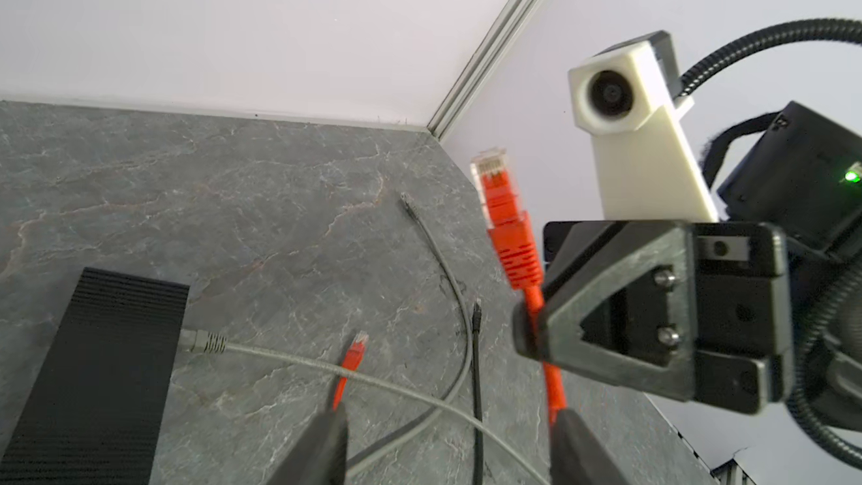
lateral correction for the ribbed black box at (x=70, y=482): Left.
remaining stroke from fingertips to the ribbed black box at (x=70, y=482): 8 cm.
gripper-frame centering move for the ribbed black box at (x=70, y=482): 19 cm to the left, then 14 cm down.
